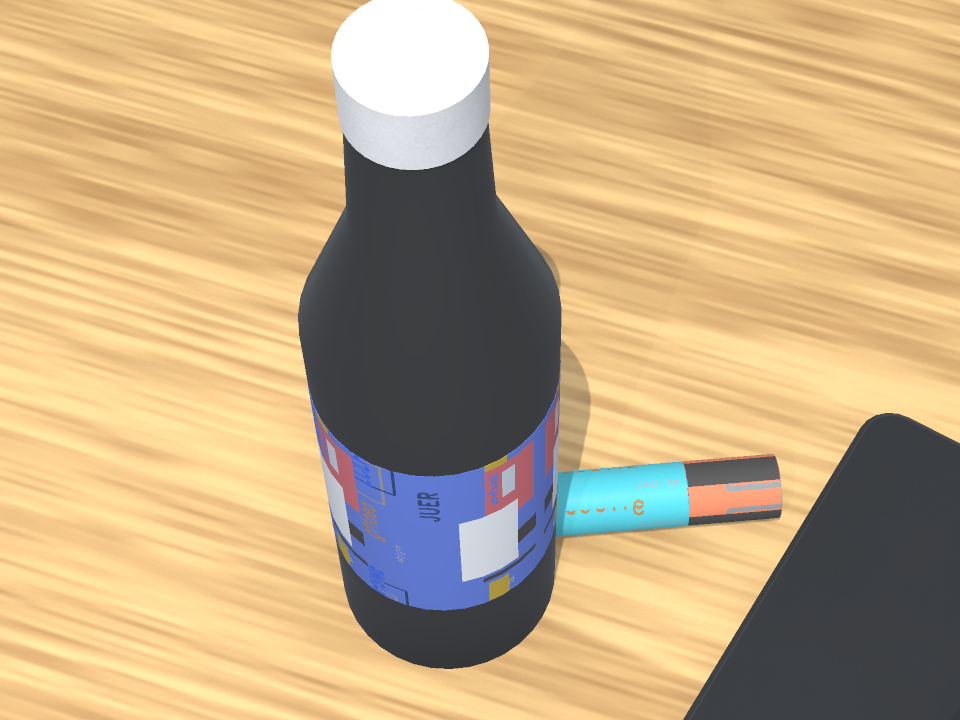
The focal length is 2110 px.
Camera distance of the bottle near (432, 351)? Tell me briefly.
About 450 mm.
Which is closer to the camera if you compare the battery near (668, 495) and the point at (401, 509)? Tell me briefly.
Should be the point at (401, 509).
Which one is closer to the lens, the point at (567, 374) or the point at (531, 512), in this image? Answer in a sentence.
It's the point at (531, 512).
